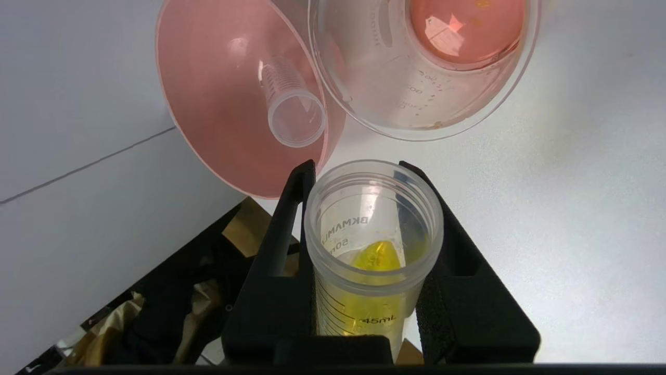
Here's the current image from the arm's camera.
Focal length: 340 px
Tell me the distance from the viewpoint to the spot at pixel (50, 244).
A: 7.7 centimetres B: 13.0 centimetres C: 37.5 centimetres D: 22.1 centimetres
C: 37.5 centimetres
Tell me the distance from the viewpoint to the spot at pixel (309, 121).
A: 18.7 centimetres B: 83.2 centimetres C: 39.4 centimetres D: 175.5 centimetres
A: 18.7 centimetres
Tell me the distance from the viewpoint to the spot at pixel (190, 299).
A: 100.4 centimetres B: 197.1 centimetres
A: 100.4 centimetres
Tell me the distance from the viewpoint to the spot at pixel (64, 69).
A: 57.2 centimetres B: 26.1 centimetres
B: 26.1 centimetres
